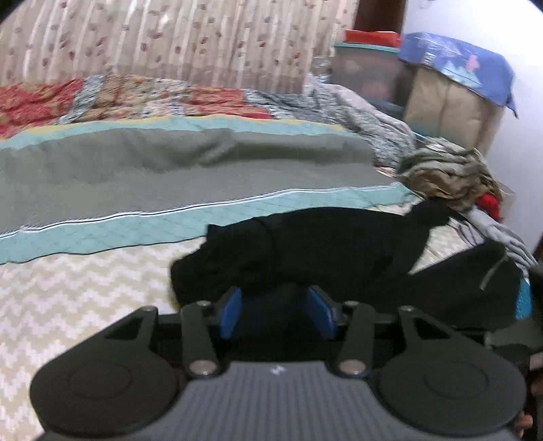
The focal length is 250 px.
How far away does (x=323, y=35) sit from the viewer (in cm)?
113.8

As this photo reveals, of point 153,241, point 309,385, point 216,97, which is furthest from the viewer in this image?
point 216,97

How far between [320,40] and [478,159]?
1186 millimetres

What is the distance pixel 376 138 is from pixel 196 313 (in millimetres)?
922

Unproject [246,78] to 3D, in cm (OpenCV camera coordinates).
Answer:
(-17.3, -82.1, 115.0)

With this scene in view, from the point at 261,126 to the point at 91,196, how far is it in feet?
1.450

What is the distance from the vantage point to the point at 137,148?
17.70 inches

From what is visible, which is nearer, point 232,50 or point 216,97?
point 216,97

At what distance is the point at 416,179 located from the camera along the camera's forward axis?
61.5 centimetres

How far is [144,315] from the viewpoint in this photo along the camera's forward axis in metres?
0.085

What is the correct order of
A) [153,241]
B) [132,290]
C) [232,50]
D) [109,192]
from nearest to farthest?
[132,290], [153,241], [109,192], [232,50]

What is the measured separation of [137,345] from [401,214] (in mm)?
566

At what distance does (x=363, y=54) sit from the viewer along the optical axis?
3.297ft

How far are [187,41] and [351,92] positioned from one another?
0.822 metres

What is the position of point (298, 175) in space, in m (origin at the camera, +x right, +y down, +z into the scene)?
(0.043, -0.135, 0.575)

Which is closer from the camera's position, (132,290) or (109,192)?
(132,290)

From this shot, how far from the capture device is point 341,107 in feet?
3.282

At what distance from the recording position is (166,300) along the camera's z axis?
24.4 centimetres

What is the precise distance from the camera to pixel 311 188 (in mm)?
538

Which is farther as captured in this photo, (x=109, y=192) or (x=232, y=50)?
(x=232, y=50)

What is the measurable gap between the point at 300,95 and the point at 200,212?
98.6 centimetres

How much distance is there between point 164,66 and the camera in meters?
0.899

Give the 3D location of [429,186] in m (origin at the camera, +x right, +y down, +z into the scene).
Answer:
(0.396, -0.125, 0.575)
